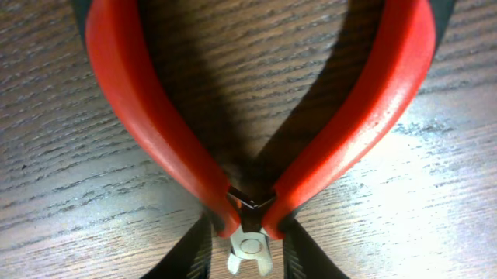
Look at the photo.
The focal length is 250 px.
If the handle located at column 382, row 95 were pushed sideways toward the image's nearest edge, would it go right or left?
Right

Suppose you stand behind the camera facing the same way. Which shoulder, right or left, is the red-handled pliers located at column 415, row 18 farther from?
Left

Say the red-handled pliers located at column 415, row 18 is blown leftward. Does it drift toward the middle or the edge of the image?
The middle

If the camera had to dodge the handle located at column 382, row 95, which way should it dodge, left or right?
Left

